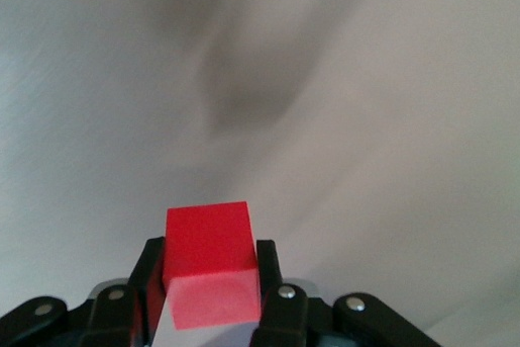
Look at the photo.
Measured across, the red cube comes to 0.03m.
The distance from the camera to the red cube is 0.14m.
